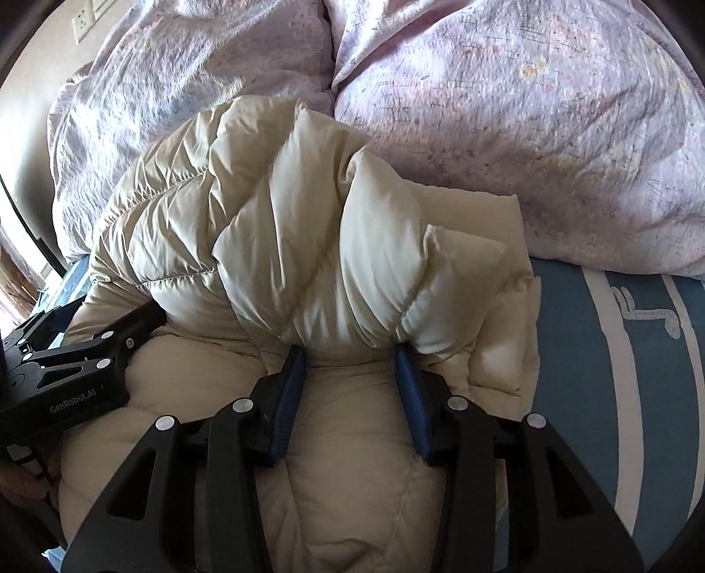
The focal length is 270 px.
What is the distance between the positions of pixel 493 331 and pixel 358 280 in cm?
5.9

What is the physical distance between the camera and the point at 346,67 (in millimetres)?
165

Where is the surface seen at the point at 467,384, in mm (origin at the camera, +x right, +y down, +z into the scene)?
(44, 38, 94)

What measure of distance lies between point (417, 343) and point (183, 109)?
0.877 ft

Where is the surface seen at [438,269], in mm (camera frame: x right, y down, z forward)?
(25, -5, 78)

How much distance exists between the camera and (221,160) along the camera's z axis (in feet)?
0.312

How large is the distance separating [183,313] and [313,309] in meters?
0.069

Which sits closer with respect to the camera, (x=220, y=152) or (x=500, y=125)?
(x=220, y=152)

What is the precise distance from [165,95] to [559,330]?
1.189ft

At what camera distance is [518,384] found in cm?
9.2

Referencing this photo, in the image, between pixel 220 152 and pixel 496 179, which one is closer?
pixel 220 152

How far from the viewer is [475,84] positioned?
0.123 meters

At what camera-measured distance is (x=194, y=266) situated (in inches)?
3.91

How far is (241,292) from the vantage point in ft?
0.314

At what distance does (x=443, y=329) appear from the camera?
0.089m

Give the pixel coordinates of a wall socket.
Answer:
(83,19)

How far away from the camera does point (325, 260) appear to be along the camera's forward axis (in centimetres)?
9.7
